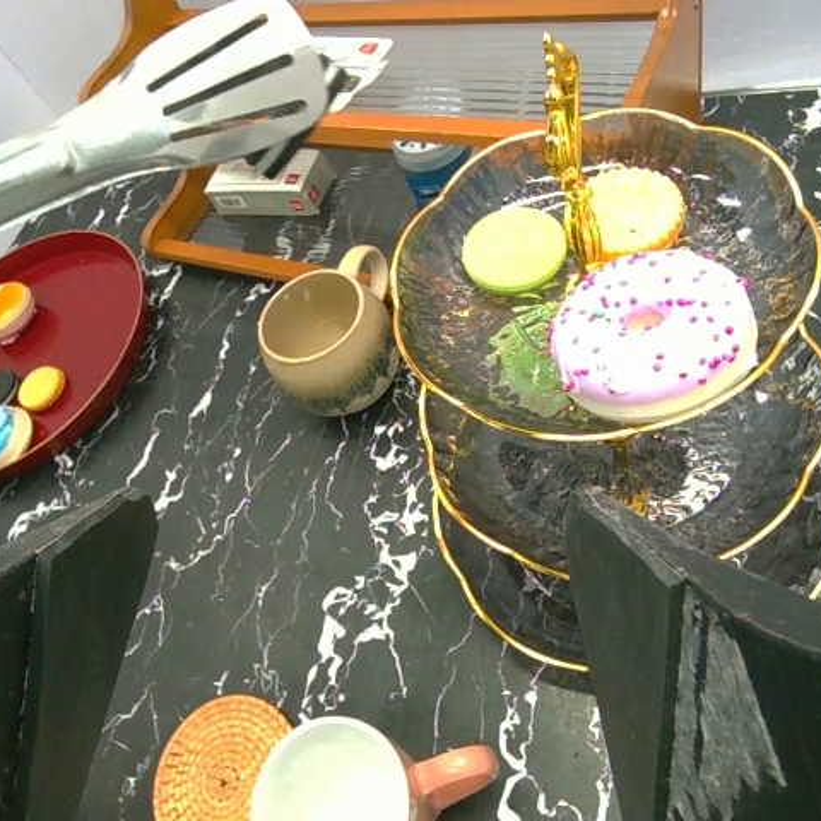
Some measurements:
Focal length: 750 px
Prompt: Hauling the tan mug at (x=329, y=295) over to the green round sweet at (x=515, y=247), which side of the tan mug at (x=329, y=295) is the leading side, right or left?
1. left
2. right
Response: 2. right

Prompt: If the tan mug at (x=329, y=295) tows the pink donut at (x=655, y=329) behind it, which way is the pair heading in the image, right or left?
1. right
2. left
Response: 2. left

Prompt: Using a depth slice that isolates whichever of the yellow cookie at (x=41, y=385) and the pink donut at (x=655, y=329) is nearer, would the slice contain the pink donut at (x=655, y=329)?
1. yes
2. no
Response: 1. yes

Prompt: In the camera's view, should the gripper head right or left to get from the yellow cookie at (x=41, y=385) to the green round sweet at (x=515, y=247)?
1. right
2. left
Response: 1. right

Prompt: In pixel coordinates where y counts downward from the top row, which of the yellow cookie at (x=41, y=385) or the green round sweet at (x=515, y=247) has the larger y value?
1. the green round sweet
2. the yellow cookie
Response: 2. the yellow cookie

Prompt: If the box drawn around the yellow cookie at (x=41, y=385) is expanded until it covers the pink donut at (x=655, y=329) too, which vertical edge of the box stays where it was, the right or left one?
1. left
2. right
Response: 1. left

